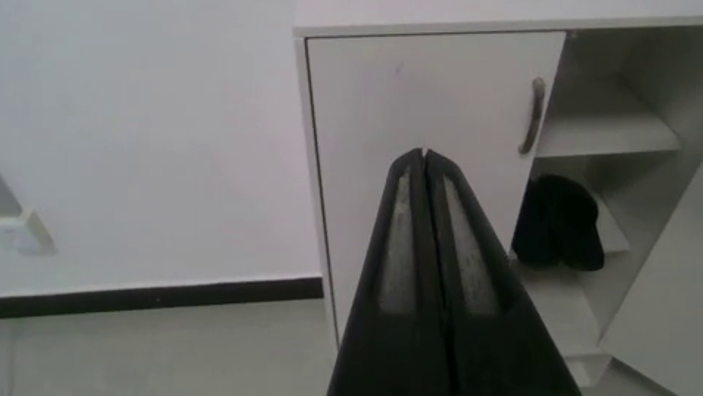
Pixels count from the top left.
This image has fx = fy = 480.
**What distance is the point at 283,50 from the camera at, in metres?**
0.645 m

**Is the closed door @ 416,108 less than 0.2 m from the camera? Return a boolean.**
false

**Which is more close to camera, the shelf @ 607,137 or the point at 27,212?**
the shelf @ 607,137

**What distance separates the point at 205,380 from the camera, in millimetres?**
908 mm

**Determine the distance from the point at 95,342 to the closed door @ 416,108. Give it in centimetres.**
85.2 cm

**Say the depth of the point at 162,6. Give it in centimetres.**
60.5 cm

